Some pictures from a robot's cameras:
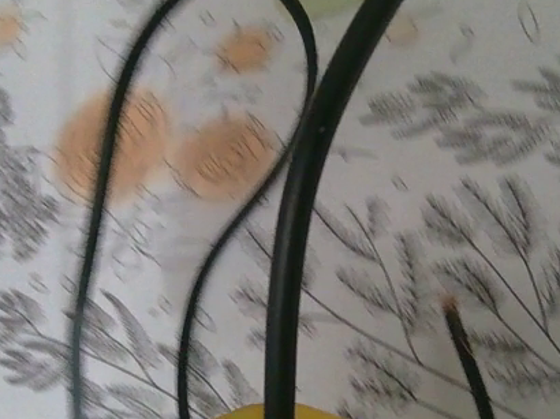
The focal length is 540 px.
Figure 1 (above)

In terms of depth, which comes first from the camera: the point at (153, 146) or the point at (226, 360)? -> The point at (226, 360).
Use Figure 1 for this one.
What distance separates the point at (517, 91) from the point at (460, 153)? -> 23 millimetres
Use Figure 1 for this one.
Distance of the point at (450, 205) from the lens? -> Looks like 139 millimetres.
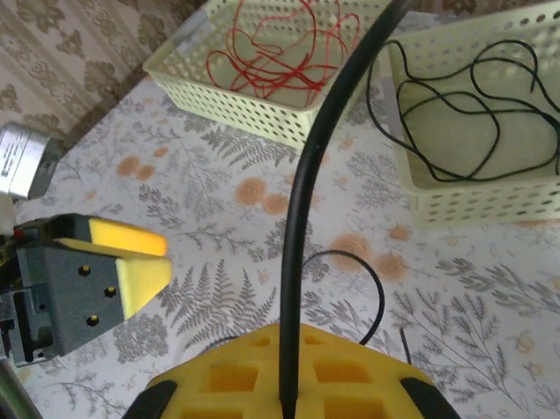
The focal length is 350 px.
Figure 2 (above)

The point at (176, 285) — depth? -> Roughly 387 millimetres from the viewpoint.
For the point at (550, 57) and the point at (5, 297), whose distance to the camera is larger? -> My answer is the point at (550, 57).
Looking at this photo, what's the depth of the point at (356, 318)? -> Approximately 315 millimetres.
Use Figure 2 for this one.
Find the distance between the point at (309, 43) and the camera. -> Roughly 533 millimetres from the viewpoint.
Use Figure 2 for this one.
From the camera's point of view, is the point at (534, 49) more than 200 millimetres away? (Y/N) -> Y
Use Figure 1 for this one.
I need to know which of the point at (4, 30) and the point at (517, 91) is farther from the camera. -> My answer is the point at (4, 30).
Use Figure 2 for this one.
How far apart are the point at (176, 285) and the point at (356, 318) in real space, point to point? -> Roughly 199 millimetres.
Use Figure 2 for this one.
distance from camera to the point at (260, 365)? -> Around 69 millimetres.
